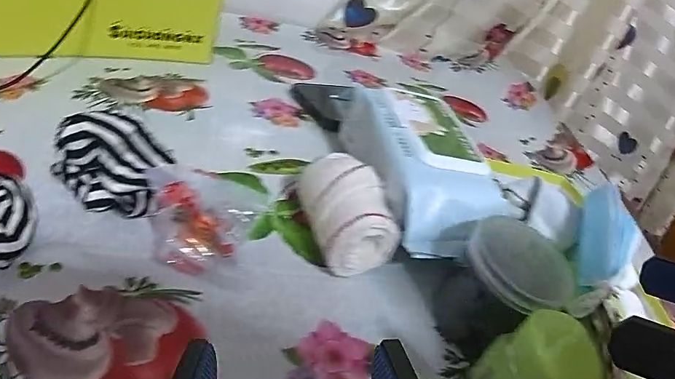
Q1. What's the camera depth reading for the white rolled towel (metres)? Just the number.
A1. 0.239

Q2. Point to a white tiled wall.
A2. white tiled wall not found

